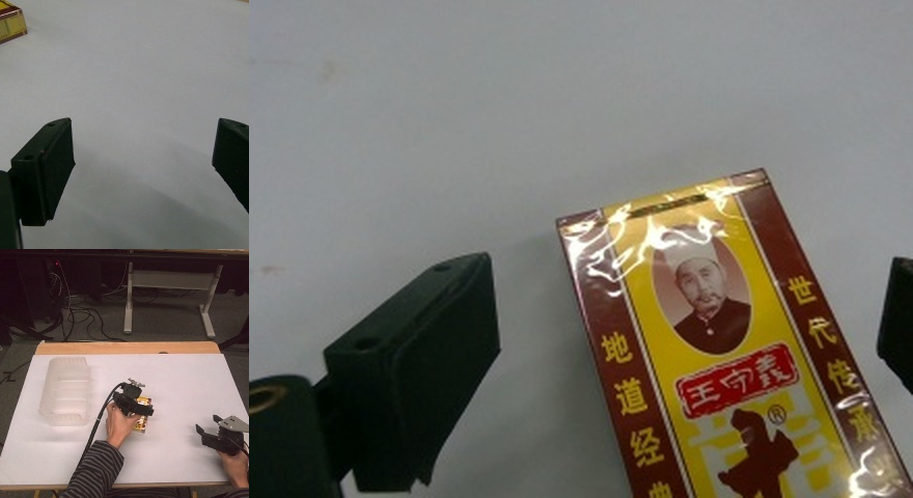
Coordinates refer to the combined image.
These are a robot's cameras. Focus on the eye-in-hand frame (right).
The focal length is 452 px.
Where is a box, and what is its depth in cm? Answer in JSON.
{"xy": [723, 375], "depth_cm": 10.1}
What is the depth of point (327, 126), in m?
0.143
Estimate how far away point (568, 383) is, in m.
0.121
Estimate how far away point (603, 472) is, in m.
0.113
